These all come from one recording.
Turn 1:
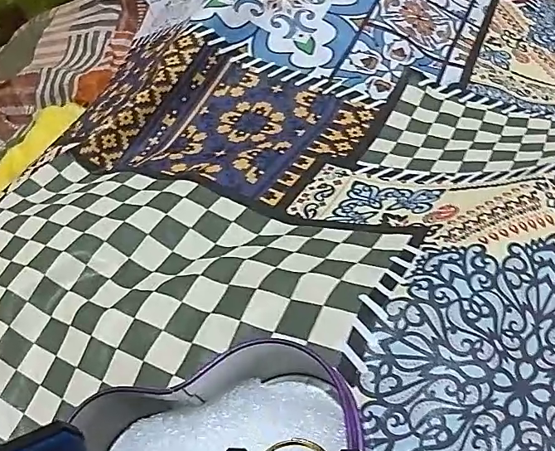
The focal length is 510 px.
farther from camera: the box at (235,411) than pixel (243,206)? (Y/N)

N.

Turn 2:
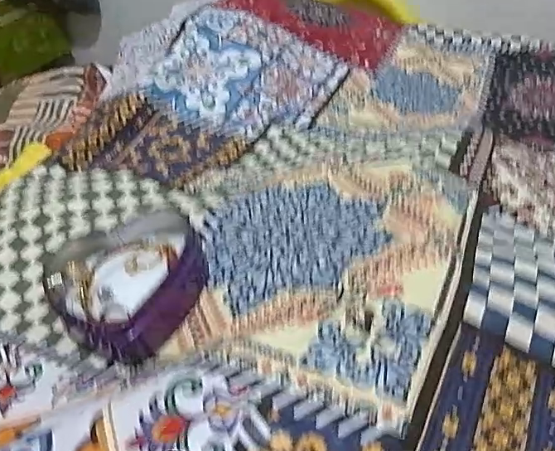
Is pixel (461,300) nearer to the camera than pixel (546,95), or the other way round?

Pixel (461,300).

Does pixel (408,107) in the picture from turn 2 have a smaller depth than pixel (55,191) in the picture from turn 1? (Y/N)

N.

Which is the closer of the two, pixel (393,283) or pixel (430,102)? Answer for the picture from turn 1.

Pixel (393,283).

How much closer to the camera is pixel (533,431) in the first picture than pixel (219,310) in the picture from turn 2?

15.8cm.

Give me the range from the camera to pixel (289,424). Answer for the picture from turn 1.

About 14.4cm.

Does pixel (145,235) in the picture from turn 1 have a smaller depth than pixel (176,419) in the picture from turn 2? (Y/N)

N.

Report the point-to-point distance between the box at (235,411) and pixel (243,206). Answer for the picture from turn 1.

About 13.1cm.

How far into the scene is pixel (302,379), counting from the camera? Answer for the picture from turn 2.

About 21.9cm.

